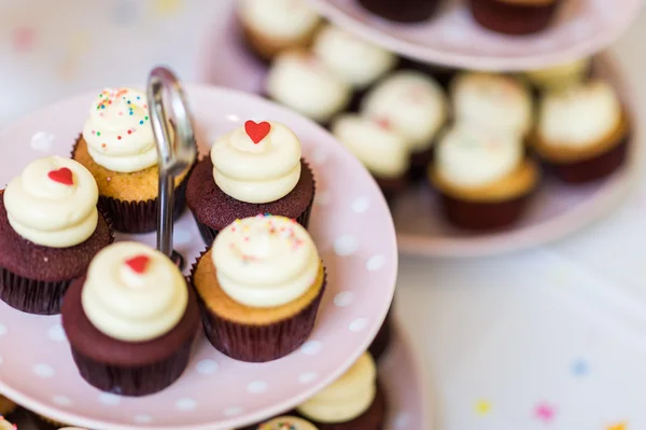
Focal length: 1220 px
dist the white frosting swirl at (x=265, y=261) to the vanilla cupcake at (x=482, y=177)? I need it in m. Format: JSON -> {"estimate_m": 0.256}
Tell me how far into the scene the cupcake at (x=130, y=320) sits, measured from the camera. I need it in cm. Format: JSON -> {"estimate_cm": 40.0}
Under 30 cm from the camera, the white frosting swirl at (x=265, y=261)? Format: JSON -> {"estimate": false}
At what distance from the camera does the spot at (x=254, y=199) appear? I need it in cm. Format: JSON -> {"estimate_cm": 45.4}
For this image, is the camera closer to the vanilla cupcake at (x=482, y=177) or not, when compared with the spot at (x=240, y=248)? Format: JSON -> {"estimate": false}
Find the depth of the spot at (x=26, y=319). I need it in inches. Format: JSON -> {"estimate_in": 17.1}
